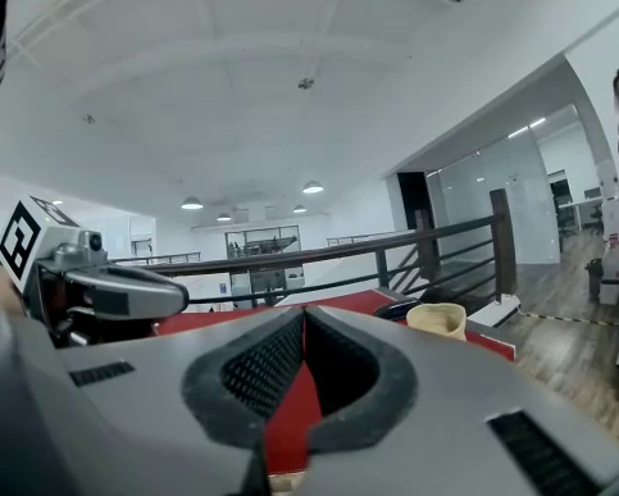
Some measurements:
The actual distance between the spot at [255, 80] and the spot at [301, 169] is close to 350 centimetres.
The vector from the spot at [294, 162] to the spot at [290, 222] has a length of 224 centimetres.
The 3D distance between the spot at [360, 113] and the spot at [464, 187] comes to 302 centimetres.
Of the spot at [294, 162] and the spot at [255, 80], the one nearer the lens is the spot at [255, 80].
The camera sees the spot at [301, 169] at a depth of 580 centimetres.
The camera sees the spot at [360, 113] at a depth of 362 centimetres.
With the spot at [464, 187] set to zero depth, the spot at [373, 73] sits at -125 centimetres.
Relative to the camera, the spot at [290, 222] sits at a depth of 685 centimetres.
